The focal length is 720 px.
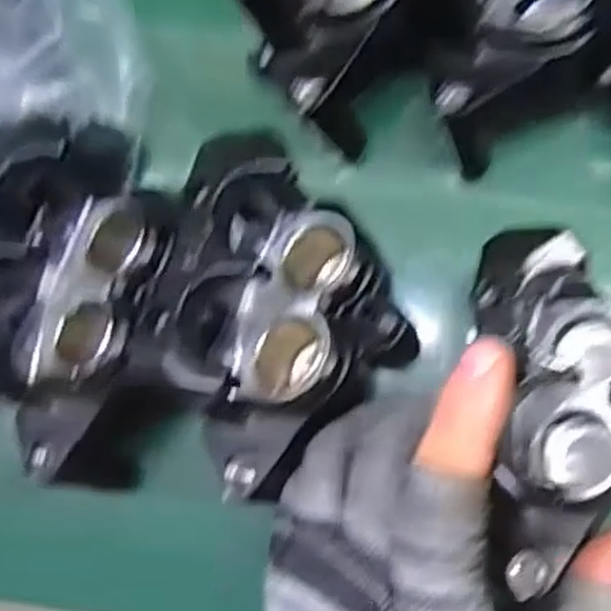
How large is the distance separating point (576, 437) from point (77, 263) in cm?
17.7

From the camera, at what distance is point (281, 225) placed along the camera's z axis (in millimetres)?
247

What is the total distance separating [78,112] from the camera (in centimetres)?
26.8

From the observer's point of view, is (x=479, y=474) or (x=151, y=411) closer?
(x=479, y=474)

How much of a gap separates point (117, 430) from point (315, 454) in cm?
7.3

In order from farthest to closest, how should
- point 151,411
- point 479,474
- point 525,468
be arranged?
point 151,411
point 525,468
point 479,474

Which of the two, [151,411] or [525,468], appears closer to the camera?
[525,468]

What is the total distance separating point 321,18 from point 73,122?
9.2 cm

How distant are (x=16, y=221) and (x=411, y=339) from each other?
127 millimetres

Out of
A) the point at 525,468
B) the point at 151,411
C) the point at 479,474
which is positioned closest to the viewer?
the point at 479,474

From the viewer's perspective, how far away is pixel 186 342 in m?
0.21

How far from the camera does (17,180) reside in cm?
23.6

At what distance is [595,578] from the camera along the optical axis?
202 mm

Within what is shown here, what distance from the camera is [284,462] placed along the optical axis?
22.6cm

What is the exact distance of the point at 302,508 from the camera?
21.7 centimetres

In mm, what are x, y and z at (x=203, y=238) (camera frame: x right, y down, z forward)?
(-28, -18, 216)

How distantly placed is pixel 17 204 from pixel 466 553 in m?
0.17

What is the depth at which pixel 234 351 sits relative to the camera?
236 millimetres

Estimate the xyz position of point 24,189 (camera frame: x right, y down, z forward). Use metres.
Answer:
(-0.084, -0.034, 0.240)

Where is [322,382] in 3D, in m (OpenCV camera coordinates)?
(0.006, 0.024, 0.222)

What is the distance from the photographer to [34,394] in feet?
0.81

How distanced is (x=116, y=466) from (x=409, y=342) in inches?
4.35
